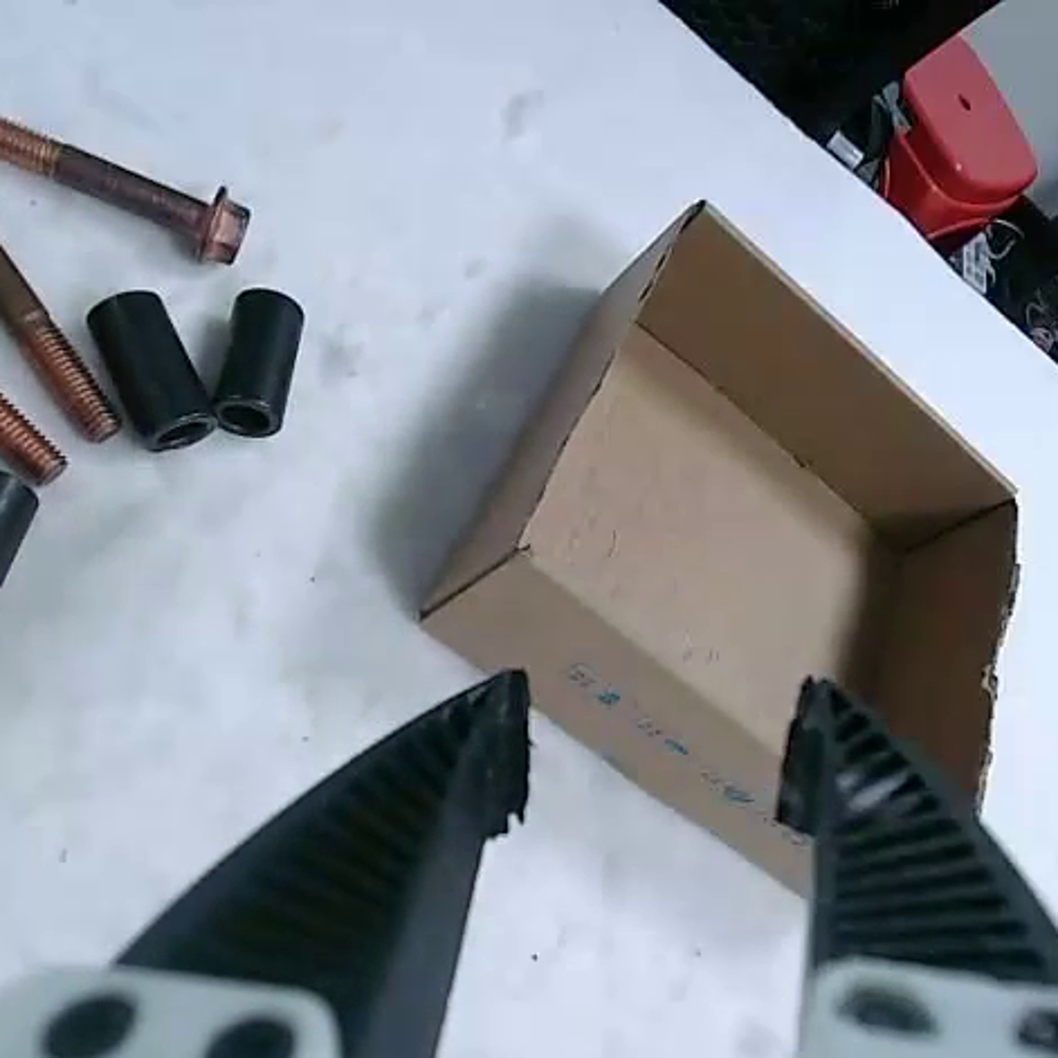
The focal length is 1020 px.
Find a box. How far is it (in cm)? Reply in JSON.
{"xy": [724, 517], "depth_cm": 30.8}
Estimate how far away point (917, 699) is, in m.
0.297
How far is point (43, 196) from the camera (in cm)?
24.1
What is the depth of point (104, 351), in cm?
22.3
